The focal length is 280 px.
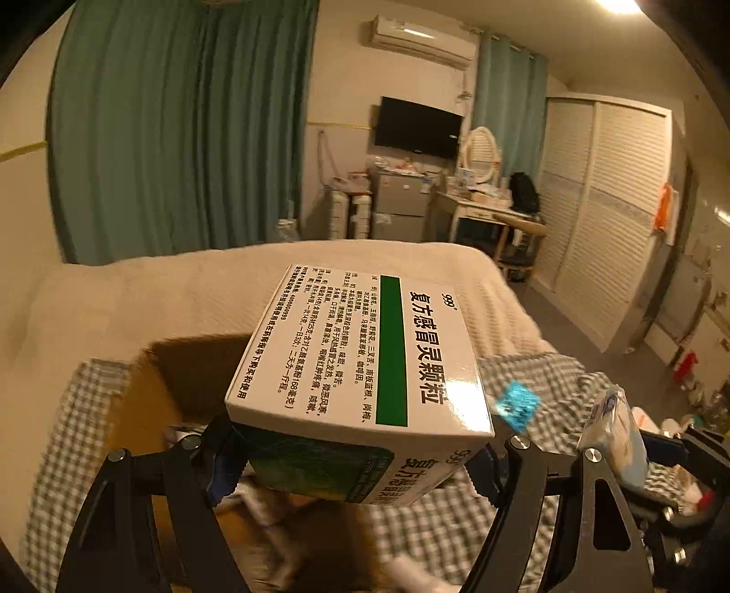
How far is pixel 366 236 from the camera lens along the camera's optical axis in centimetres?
196.1

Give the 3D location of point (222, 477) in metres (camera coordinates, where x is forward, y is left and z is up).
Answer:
(0.068, 0.040, -0.050)

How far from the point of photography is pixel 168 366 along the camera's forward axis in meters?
0.290

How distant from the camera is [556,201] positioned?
197.7cm

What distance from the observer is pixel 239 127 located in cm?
173.5

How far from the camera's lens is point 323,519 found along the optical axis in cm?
25.5

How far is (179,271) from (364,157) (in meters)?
1.906

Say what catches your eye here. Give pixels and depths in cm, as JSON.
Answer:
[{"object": "open cardboard box", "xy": [151, 411], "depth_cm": 25.4}]

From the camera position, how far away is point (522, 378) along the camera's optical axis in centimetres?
46.2

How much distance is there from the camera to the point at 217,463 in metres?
0.068

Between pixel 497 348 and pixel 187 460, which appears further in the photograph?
pixel 497 348

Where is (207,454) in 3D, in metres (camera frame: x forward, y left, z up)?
(0.069, 0.045, -0.043)

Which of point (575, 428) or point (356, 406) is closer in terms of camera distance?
point (356, 406)

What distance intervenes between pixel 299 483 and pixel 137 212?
1.612m

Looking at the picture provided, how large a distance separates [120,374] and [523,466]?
53.1 centimetres

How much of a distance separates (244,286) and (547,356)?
652mm

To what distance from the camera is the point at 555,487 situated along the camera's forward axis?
0.057 meters

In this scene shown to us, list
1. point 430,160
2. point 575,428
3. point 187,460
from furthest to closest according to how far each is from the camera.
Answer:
1. point 430,160
2. point 575,428
3. point 187,460
